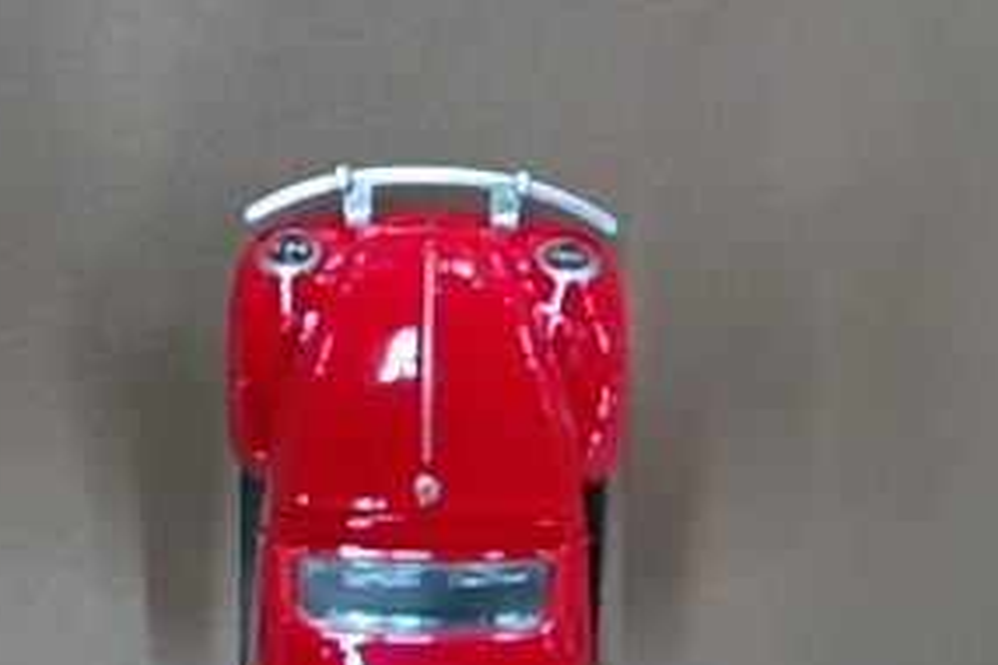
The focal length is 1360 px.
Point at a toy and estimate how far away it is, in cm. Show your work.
Position in the image: (428, 355)
Edges: (244, 628), (595, 631)
Span in the image = √((595 − 244)² + (631 − 628)²) = 351 px
Real span ≈ 3.5 cm
Distance from the camera = focal length × real span ÷ span in the image = 1360 × 3.5 ÷ 351 = 13.6 cm
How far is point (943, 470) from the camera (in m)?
0.171
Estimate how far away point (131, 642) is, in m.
0.170
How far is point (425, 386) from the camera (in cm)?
12.9
